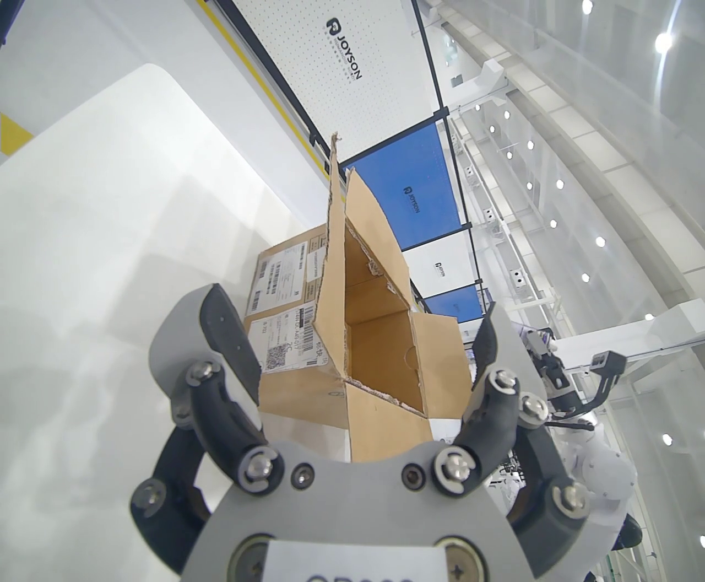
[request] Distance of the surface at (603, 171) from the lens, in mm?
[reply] It's about 4903 millimeters away.
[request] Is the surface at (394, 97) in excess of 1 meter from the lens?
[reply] yep
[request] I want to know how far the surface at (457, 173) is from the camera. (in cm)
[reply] Its depth is about 266.2 centimeters.
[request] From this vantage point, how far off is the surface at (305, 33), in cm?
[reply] The camera is 165.3 centimeters from the surface at (305, 33).
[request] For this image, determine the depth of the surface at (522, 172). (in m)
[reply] The depth is 7.074 meters.
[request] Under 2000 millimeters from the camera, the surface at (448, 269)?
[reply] nope
